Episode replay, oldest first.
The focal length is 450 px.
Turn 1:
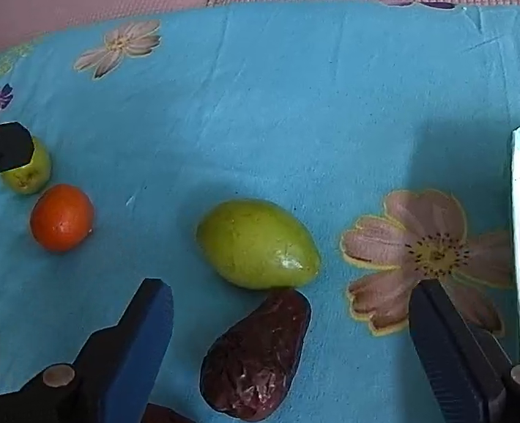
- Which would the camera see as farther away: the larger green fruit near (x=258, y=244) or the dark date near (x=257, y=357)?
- The larger green fruit.
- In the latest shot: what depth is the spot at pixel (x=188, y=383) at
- Approx. 6.9 in.
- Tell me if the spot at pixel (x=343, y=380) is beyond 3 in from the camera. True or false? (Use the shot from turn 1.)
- True.
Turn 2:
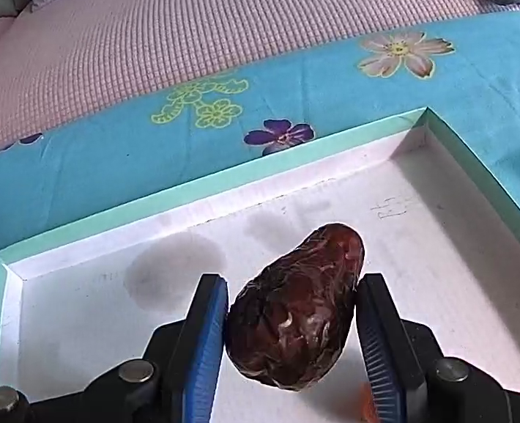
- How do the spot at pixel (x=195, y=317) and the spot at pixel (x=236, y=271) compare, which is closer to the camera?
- The spot at pixel (x=195, y=317).
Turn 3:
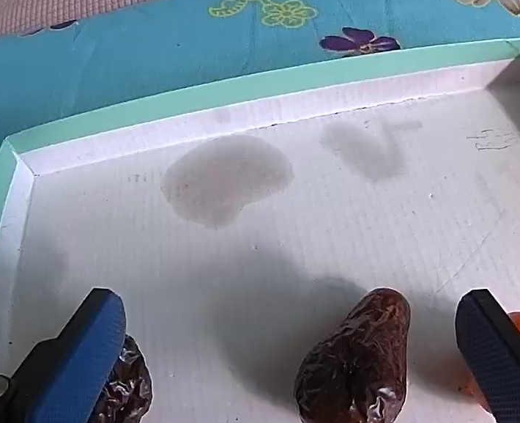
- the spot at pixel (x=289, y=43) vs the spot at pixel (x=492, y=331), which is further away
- The spot at pixel (x=289, y=43).
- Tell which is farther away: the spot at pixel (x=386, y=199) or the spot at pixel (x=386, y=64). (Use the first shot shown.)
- The spot at pixel (x=386, y=64).
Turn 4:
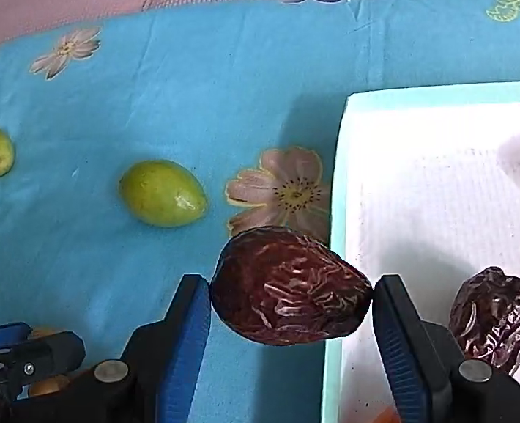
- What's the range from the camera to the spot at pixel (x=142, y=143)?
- Approx. 12.0 in.
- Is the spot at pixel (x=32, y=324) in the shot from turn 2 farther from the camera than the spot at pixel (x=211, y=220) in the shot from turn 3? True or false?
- True.
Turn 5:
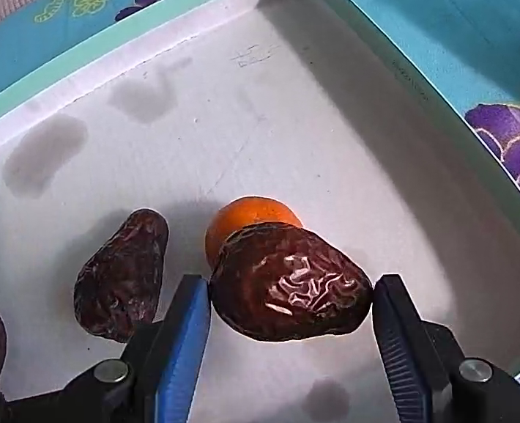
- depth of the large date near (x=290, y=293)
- Approx. 4.5 in.
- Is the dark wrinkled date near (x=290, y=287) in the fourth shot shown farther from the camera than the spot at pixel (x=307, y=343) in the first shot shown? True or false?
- False.
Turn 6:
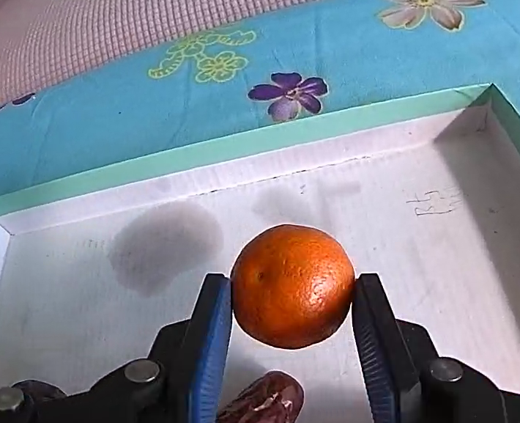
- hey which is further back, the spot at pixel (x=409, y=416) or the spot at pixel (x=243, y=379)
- The spot at pixel (x=243, y=379).
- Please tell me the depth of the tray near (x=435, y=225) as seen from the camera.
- Approx. 7.5 in.
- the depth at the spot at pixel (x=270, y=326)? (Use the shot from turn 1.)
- Approx. 6.3 in.
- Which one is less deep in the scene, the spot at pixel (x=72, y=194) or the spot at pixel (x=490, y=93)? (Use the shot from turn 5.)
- The spot at pixel (x=490, y=93).
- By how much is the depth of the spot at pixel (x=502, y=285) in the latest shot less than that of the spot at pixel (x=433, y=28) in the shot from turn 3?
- 3.5 in.
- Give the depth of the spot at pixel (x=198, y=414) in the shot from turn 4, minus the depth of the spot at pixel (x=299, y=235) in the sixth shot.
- 2.7 in.
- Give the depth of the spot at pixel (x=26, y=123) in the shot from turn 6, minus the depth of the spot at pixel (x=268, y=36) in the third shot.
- 2.0 in.
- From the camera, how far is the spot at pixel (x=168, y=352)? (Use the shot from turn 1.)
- Approx. 7.3 in.
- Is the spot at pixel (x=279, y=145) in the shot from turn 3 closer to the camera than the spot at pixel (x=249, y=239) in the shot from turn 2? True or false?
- True.
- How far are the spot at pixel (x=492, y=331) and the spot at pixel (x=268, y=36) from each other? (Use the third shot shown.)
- Approx. 9.2 in.
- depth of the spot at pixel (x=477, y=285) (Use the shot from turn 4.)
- Approx. 6.3 in.
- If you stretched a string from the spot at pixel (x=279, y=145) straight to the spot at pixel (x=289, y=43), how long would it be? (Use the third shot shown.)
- Approx. 3.3 in.
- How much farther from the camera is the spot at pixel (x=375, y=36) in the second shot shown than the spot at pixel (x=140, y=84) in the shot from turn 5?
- 5.2 in.
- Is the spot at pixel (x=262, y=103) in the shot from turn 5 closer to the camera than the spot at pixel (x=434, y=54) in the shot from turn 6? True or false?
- True.
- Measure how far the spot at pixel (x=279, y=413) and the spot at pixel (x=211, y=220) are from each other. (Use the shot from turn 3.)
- Approx. 3.5 in.
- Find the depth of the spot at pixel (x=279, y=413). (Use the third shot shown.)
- Approx. 5.9 in.
